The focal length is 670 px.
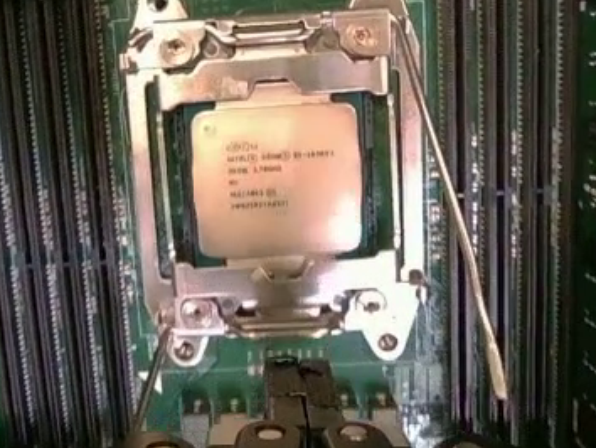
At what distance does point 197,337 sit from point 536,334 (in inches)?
3.62

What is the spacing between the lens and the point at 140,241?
0.580 feet

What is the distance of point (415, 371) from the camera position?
18.9cm

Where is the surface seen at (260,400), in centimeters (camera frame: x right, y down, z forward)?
(-1.1, 4.9, 18.8)

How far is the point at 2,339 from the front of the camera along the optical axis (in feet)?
0.591

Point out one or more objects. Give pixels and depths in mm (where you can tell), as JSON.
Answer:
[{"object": "socket", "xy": [152, 204], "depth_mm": 173}, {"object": "thin wire lever", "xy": [468, 250]}, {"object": "cpu", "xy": [278, 179], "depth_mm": 169}]

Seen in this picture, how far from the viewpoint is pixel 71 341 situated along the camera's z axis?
0.591 feet

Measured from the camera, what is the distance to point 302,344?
186 millimetres

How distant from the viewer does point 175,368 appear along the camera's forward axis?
186 millimetres

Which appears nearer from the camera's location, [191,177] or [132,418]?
[191,177]

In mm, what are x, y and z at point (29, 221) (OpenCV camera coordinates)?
(-72, -1, 173)

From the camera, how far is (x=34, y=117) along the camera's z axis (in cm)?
17.0

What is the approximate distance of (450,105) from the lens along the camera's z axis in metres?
0.172

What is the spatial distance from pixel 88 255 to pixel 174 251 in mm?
25

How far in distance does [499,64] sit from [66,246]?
0.123 m

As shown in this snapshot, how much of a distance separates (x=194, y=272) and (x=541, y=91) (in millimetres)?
100
